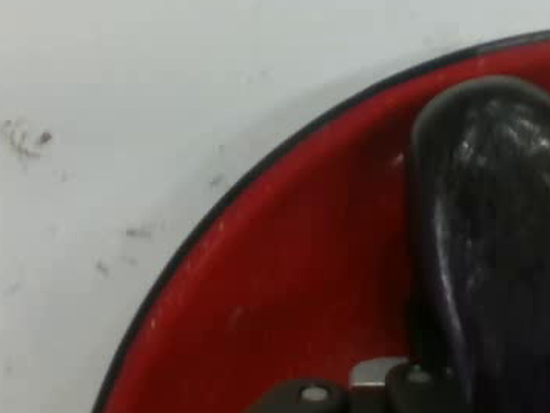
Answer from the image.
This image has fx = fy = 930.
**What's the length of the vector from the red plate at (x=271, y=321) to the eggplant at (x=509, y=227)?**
10.2 cm.

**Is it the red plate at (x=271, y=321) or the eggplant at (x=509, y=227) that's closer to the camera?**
The eggplant.

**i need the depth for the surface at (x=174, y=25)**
27.9 cm.

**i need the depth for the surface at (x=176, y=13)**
28.0 cm.

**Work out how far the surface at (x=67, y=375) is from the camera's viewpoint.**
26.3 cm.

